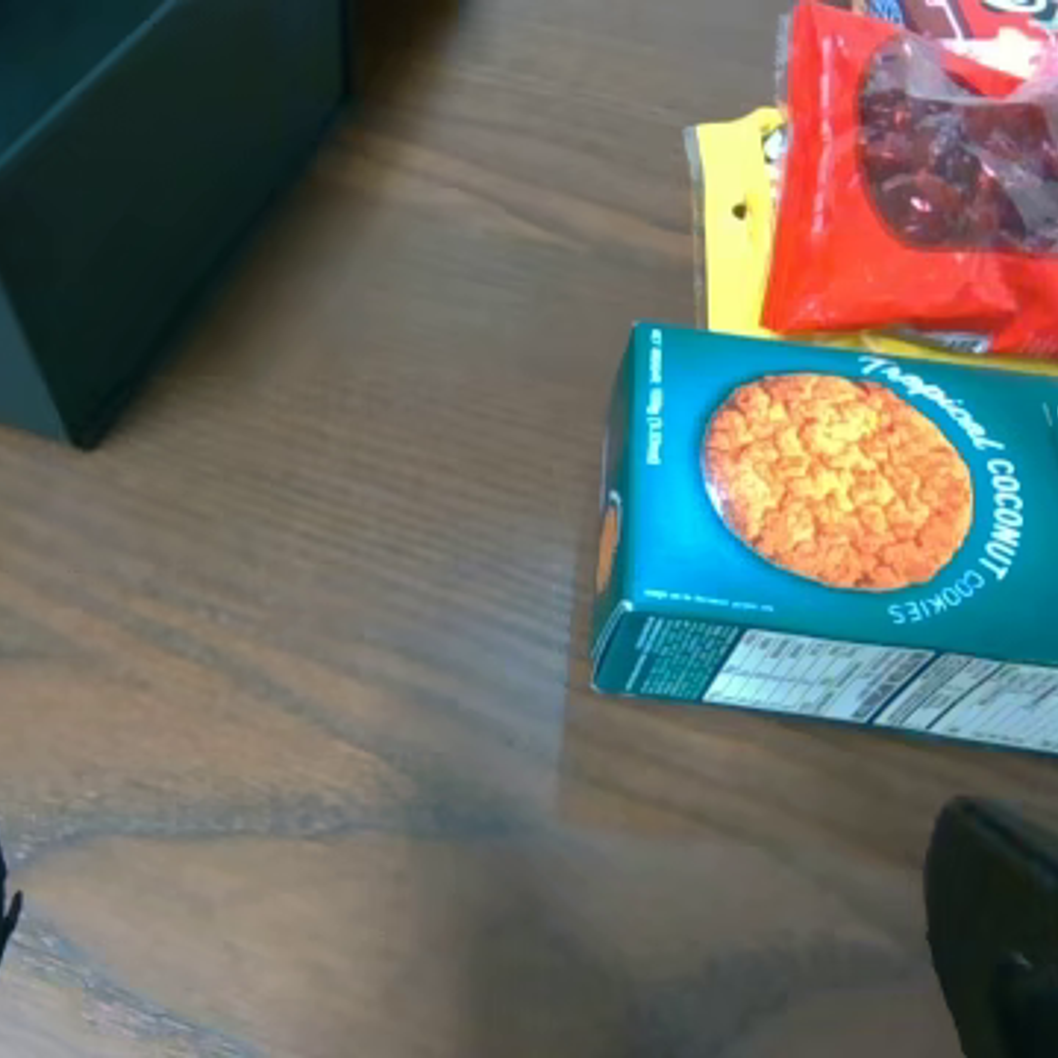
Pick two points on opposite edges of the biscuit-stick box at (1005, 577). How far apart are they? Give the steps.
True span ≈ 8.1 cm
Opposite edges: (985, 743), (1030, 378)
Span in the image = √((1030 − 985)² + (743 − 378)²) = 368 px
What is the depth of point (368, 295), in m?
0.286
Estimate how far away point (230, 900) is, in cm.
19.0
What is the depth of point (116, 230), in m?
0.224
